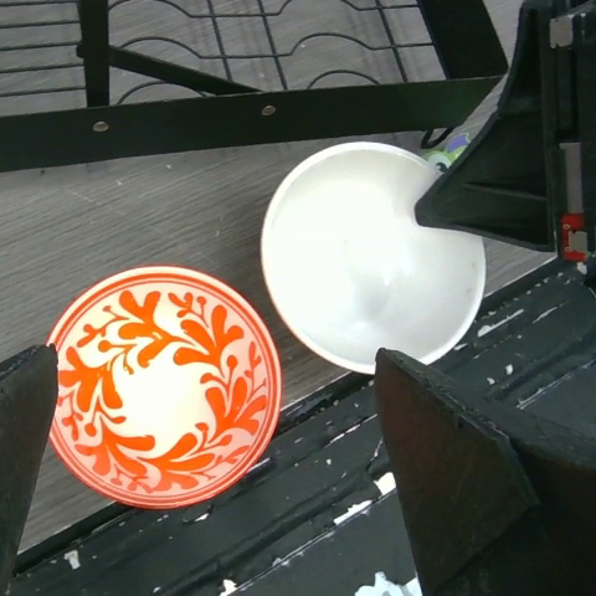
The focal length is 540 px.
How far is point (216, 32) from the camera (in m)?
0.383
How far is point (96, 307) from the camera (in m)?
0.267
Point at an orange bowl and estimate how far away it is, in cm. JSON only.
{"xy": [169, 363], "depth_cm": 30.0}
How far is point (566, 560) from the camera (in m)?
0.068
